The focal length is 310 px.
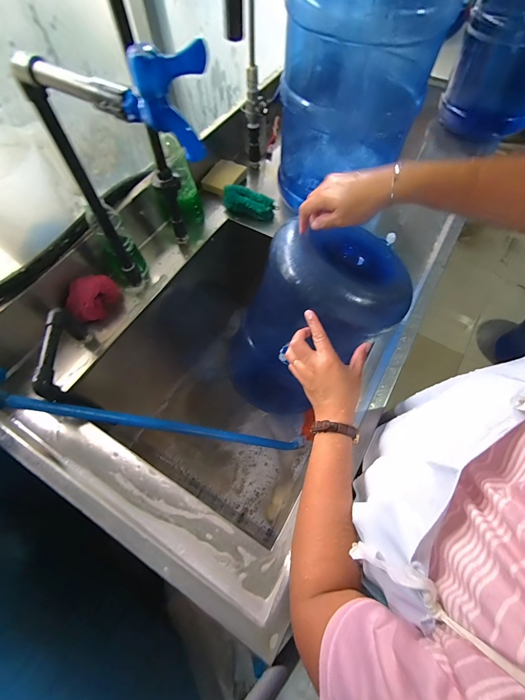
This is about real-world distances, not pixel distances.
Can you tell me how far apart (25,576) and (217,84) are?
1.133m

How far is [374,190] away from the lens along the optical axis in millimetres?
369

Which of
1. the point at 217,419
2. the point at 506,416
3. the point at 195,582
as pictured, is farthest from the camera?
the point at 217,419

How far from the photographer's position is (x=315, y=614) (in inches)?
11.56

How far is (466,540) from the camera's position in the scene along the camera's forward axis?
0.634 ft

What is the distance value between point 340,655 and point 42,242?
683mm

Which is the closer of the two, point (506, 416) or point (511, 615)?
point (511, 615)

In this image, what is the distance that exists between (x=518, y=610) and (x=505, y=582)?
0.045ft

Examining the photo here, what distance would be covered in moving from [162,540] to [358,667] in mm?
304

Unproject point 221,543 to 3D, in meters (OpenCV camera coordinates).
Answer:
(-0.056, 0.268, 0.431)

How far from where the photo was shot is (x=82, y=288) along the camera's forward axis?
0.560 m

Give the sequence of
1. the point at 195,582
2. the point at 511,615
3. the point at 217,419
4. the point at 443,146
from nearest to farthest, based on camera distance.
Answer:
the point at 511,615
the point at 195,582
the point at 217,419
the point at 443,146

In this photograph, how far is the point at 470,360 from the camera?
1447 mm

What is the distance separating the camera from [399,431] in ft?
1.188

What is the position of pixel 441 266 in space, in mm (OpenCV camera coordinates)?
(372, -172, 641)

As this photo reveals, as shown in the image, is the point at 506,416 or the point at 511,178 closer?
the point at 506,416

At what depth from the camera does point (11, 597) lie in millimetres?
497

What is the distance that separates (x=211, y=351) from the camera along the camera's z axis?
971mm

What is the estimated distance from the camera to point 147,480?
474mm

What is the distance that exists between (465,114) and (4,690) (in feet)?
4.595

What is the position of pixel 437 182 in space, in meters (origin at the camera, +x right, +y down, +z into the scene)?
(0.196, -0.187, 0.345)

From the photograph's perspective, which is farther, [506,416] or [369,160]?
[369,160]

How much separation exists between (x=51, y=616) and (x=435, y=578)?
625 mm
